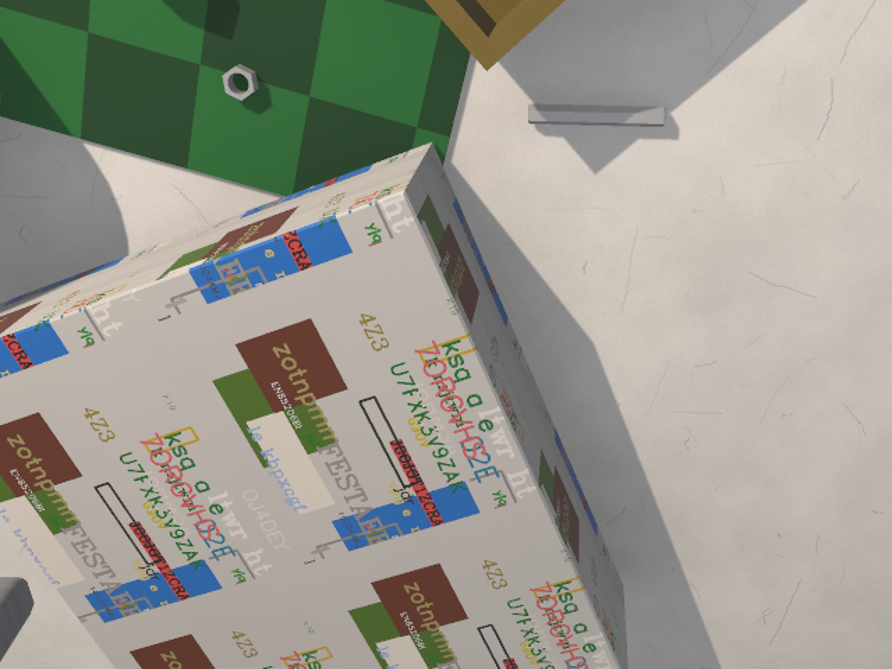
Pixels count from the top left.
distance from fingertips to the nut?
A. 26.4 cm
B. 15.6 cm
A. 26.4 cm
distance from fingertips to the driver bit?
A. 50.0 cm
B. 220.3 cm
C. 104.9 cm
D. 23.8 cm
D. 23.8 cm
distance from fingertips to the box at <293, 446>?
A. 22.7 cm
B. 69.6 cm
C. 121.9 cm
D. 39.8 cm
A. 22.7 cm
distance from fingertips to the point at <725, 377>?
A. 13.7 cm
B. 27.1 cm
B. 27.1 cm
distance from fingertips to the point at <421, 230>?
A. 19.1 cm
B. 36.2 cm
A. 19.1 cm
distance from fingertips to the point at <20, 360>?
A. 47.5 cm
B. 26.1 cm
B. 26.1 cm
